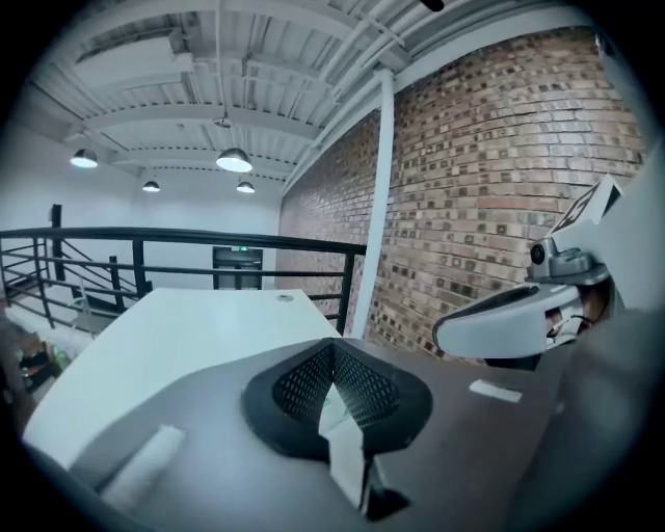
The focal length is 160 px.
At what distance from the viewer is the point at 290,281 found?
12.426ft

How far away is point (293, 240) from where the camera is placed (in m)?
0.949

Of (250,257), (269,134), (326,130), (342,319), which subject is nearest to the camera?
(342,319)

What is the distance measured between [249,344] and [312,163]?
3.339 meters

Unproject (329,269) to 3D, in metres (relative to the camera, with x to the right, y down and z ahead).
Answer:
(-0.047, 0.079, 1.918)

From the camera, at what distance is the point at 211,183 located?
4.376 m

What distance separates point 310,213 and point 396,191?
75.89 inches

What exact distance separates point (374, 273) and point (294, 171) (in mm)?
3772

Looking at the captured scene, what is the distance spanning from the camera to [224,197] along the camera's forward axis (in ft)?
15.615

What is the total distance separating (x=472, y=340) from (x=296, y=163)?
511.2 cm

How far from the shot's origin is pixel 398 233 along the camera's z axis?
1.016m

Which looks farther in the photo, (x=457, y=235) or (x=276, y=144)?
(x=276, y=144)

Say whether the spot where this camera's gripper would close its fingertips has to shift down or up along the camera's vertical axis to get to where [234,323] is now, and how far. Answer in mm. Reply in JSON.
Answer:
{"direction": "down", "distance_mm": 108}

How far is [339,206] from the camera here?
1774mm

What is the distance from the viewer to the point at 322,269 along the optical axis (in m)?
2.107

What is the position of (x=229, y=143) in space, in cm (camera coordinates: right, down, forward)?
(-251.6, -287.7, 282.6)

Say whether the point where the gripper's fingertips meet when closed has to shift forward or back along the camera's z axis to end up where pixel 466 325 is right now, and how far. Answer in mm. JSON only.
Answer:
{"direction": "back", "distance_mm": 31}

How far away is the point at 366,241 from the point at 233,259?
6015mm

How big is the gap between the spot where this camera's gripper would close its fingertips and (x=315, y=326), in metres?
0.328

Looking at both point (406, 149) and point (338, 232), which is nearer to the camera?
point (406, 149)

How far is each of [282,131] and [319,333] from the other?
303.4 centimetres

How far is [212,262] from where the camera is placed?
197.08 inches

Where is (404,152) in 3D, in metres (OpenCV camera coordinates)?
(0.511, -0.801, 0.940)

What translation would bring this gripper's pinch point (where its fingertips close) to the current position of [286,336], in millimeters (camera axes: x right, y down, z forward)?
(-123, 124, 243)

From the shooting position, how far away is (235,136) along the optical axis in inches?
101.15

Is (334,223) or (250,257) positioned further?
(250,257)

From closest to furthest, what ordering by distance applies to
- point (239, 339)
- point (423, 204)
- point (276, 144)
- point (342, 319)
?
point (239, 339) < point (423, 204) < point (342, 319) < point (276, 144)
